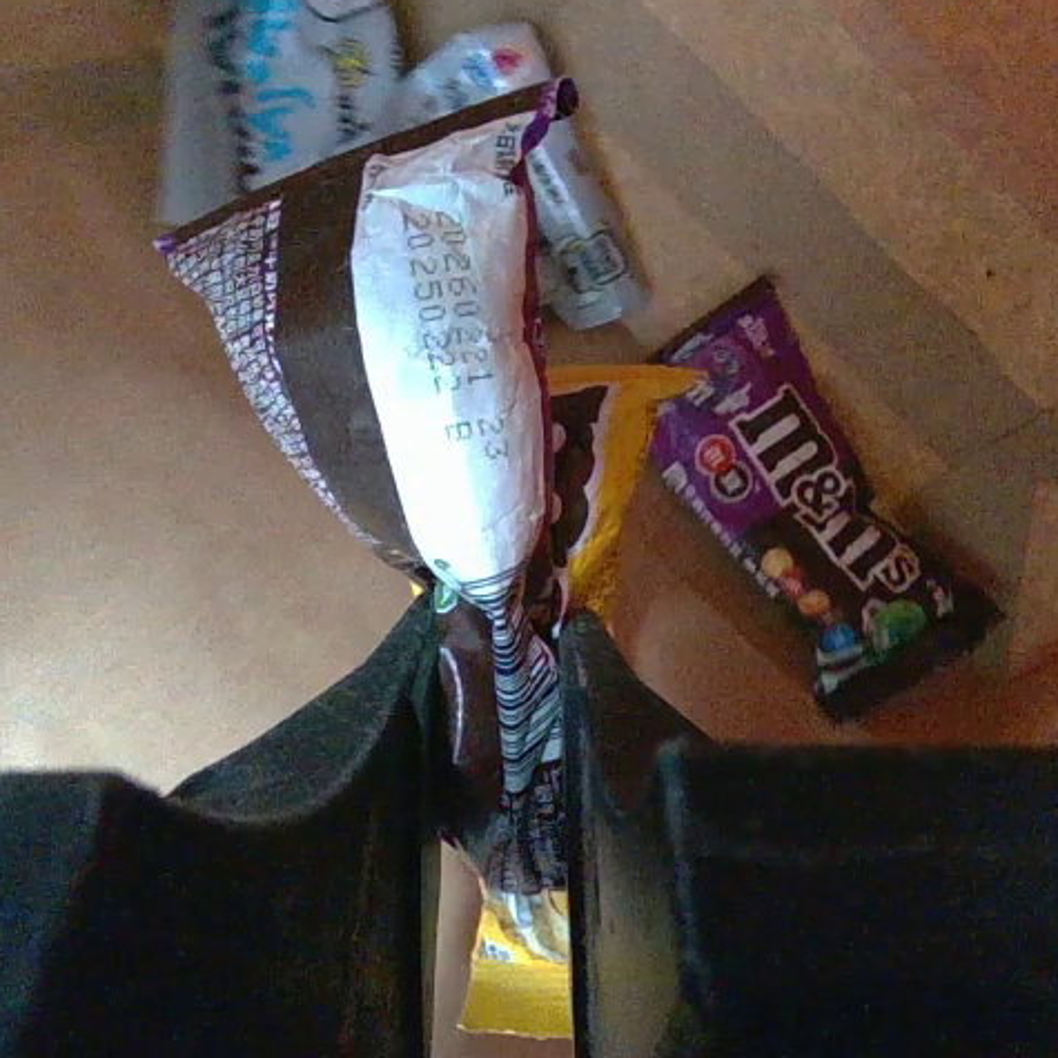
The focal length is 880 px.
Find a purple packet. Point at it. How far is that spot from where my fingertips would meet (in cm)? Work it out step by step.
Where the fingertips would meet: pixel (530, 616), depth ≈ 14.9 cm
Purple packet: pixel (751, 451), depth ≈ 25.5 cm
Ahead = object depth - fingertip depth = 25.5 - 14.9 = 10.6 cm
Right of the fingertips ≈ 6.2 cm
Down from the fingertips ≈ -3.6 cm
Distance = √(ahead² + right² + down²) = √(10.6² + 6.2² + (-3.6)²) = 12.8 cm
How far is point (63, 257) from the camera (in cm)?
21.5
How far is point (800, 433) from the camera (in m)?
0.255
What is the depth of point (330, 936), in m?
0.066
